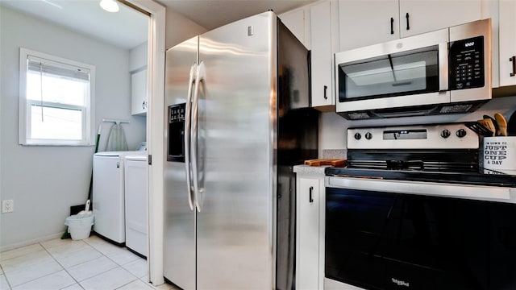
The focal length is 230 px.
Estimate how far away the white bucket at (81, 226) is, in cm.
258.6
